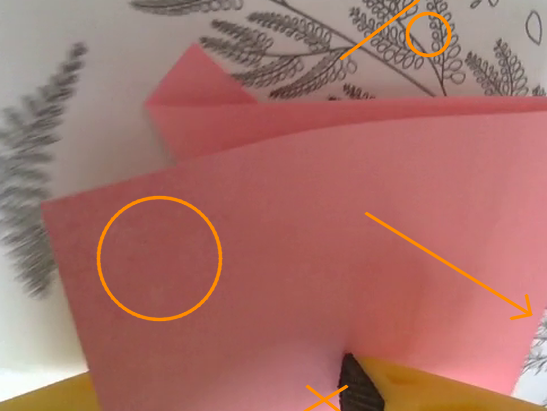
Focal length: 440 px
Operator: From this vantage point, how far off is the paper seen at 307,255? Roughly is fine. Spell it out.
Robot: seventy-seven millimetres
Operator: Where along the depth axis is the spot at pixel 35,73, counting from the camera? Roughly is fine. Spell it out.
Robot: sixty-nine millimetres
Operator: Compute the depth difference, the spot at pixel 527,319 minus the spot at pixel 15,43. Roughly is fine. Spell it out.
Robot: forty-eight millimetres
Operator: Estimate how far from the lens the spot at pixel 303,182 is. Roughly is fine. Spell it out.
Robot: seventy-two millimetres
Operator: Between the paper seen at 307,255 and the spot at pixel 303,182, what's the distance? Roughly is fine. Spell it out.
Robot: thirteen millimetres
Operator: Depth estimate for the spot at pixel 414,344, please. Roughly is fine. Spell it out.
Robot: ninety-nine millimetres
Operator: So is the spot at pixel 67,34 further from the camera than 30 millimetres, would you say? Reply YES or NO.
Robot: YES
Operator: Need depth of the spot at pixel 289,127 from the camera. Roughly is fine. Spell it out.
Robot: eighty-one millimetres
